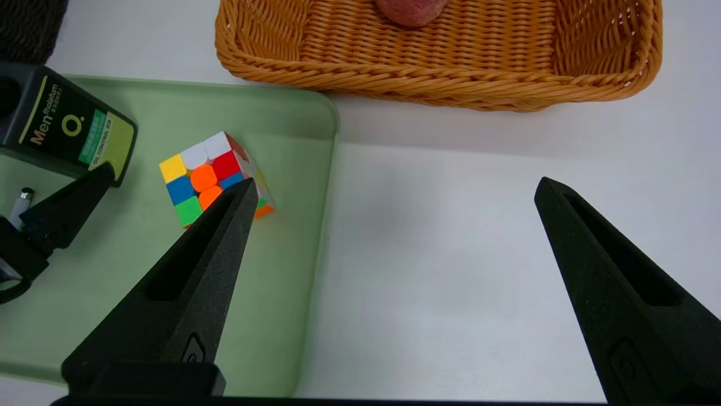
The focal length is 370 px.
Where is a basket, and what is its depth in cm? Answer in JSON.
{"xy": [524, 55], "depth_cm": 31.6}
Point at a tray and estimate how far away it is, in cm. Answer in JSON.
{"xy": [281, 120], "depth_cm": 33.1}
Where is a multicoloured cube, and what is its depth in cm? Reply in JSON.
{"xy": [214, 164], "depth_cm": 26.5}
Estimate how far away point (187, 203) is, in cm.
26.0
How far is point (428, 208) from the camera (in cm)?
30.4
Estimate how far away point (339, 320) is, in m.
0.289
